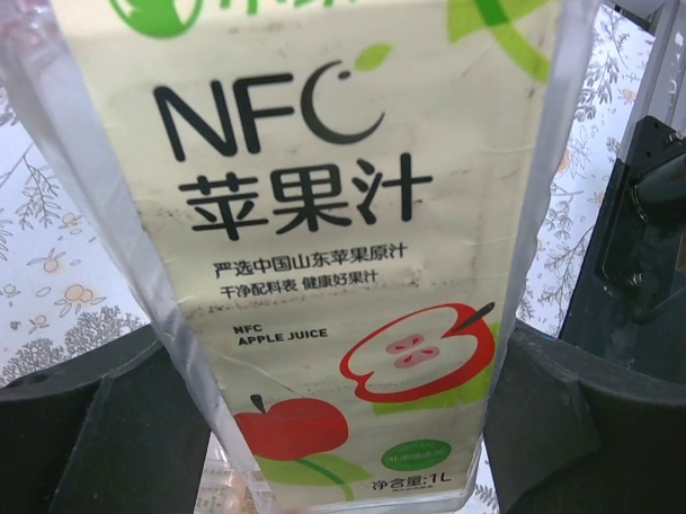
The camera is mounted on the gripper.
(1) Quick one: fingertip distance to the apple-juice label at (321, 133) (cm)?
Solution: 10.2 cm
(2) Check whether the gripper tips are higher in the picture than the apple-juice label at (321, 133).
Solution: no
